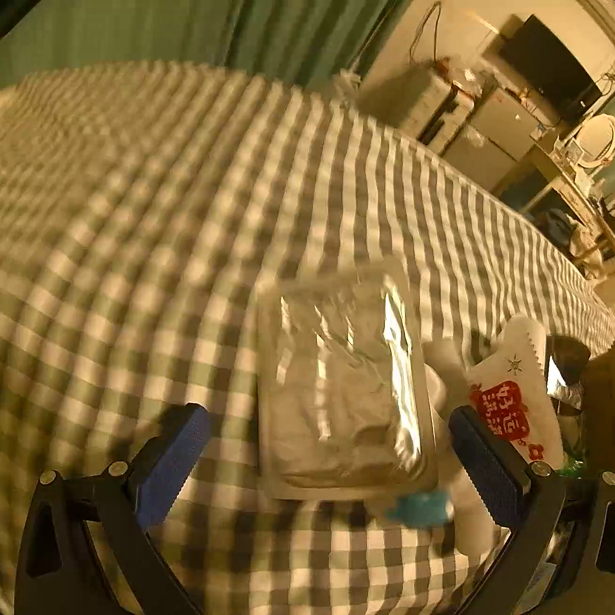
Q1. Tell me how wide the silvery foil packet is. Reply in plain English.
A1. Somewhere near 6.4 cm.

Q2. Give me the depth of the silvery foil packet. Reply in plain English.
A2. Depth: 9.8 cm.

